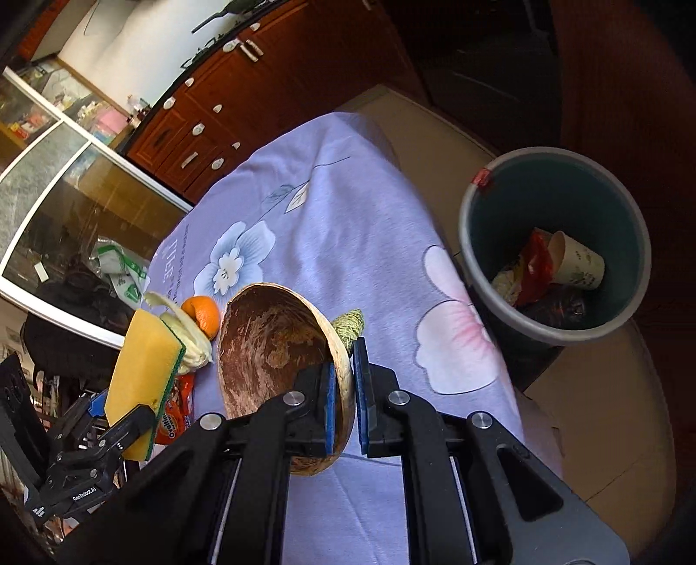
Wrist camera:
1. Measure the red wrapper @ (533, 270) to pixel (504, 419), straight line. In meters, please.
0.209
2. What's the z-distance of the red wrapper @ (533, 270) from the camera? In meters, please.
0.267
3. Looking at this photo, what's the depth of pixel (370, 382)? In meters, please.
0.088
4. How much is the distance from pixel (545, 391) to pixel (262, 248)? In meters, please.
0.648
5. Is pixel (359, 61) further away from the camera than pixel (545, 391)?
yes
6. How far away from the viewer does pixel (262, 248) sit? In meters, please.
0.316
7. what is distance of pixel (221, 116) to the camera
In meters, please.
1.039
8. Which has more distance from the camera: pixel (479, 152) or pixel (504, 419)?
pixel (479, 152)
